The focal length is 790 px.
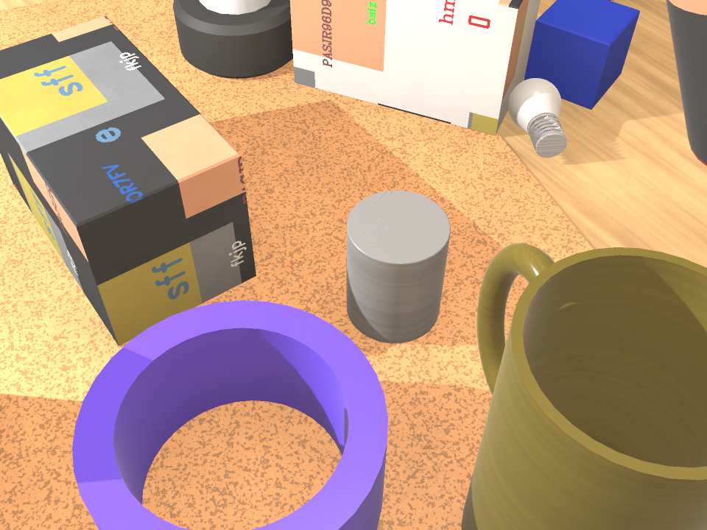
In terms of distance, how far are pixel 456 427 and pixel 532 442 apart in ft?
0.39

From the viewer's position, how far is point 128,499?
9.43 inches

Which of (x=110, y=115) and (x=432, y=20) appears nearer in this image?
(x=110, y=115)

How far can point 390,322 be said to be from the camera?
0.33 m

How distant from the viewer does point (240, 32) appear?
0.44m

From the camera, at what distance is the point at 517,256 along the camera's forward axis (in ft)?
0.80

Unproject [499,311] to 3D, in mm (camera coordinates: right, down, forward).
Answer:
(51, 16, 277)

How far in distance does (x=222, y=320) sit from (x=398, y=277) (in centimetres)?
7.0

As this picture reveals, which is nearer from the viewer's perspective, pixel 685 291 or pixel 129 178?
pixel 685 291

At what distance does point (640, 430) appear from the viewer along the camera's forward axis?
0.27 meters

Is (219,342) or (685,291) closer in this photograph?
(685,291)

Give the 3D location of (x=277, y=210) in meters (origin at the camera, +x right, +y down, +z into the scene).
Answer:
(-0.038, -0.027, 0.393)

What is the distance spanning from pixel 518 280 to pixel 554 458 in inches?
7.09

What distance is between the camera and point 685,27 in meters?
0.20

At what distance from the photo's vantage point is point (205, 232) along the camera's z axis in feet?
1.06

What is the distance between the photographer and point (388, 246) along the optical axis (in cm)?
30.6

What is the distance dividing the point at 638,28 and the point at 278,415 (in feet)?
1.18
